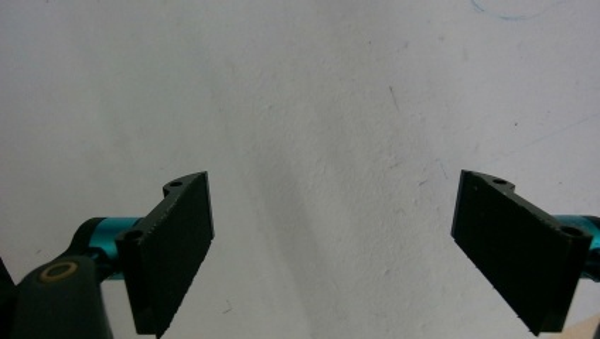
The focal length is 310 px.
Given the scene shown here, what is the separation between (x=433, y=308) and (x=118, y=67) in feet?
0.77

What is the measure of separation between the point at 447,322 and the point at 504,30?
0.600 feet

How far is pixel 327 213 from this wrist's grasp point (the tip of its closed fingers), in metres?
0.07

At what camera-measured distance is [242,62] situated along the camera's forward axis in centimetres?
17.1

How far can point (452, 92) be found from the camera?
183 millimetres

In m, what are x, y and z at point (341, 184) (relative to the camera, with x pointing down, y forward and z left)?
(0.009, 0.181, -0.025)

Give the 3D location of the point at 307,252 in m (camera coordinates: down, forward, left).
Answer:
(0.049, 0.183, -0.005)

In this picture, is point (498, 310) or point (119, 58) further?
point (498, 310)

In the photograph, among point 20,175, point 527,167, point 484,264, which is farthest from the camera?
point 527,167

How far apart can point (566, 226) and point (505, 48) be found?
0.16m

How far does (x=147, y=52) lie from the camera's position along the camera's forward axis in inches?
6.57

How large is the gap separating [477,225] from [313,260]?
0.11 m

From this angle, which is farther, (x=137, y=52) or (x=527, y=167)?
(x=527, y=167)

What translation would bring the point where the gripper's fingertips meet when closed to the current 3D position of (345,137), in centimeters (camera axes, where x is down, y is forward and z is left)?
(-2.5, 6.7, -1.8)

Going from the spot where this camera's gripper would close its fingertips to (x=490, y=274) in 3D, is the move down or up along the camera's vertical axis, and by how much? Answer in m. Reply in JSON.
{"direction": "down", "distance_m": 0.023}

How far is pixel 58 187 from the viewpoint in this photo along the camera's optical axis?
0.17 metres

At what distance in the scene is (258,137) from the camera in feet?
0.57

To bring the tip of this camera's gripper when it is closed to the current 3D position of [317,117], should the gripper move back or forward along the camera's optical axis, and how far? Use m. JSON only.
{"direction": "forward", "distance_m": 0.065}

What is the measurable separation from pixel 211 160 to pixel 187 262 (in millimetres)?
96

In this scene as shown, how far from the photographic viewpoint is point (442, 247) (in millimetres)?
190

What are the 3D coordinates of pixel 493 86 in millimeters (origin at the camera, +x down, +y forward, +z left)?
(-50, 185, -117)

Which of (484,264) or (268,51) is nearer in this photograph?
(484,264)

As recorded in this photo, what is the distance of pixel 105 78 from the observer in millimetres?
166

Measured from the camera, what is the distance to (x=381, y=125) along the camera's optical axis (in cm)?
18.1

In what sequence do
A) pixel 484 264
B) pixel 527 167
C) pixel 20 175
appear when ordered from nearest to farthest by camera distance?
pixel 484 264
pixel 20 175
pixel 527 167

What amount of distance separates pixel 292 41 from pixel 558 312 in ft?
0.53

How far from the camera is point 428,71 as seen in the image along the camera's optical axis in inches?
7.12
